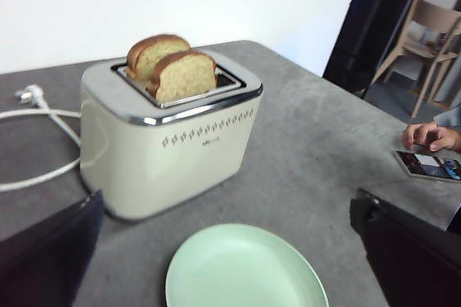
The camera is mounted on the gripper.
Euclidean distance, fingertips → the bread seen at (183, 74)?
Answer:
36.0 cm
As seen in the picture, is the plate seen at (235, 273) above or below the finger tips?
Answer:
below
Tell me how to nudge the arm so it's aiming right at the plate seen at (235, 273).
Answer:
right: 0.7 cm, then down: 27.4 cm
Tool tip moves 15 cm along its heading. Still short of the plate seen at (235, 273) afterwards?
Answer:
yes
